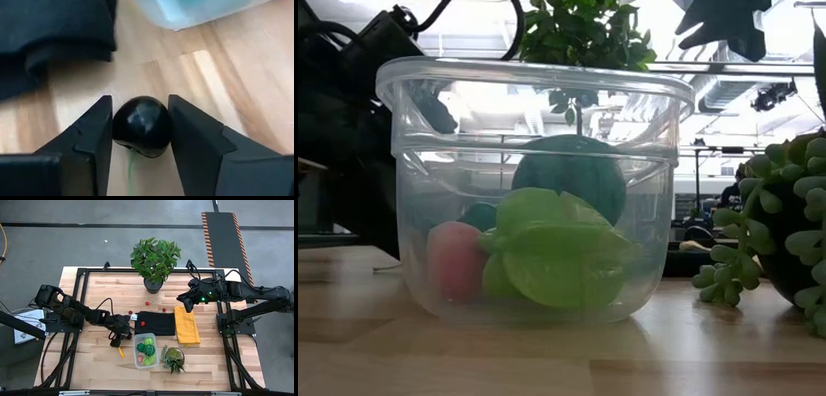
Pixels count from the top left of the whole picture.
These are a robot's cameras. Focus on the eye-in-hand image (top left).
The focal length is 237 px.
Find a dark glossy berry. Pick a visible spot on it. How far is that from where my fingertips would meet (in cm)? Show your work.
Where the fingertips would meet: at (144, 108), depth ≈ 11.0 cm
Dark glossy berry: at (141, 124), depth ≈ 8.9 cm
Forward = object depth - fingertip depth = 8.9 - 11.0 = -2.1 cm
Right of the fingertips ≈ -0.3 cm
Down from the fingertips ≈ 0.3 cm
Straight-line distance = √(forward² + right² + down²) = √((-2.1)² + (-0.3)² + 0.3²) = 2.1 cm
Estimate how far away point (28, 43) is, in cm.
8.8
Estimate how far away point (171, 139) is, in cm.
9.6
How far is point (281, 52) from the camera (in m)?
0.139
